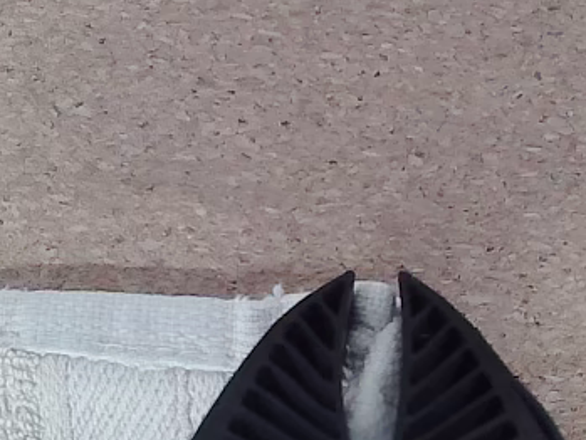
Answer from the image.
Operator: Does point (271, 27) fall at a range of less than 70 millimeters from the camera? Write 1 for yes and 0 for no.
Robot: 0
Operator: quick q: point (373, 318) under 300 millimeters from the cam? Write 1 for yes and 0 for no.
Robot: 1
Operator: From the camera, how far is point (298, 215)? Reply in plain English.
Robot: Maybe 129 millimeters.
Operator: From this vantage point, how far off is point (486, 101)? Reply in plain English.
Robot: I'd estimate 127 millimeters.
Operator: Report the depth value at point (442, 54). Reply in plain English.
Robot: I'd say 127 millimeters.
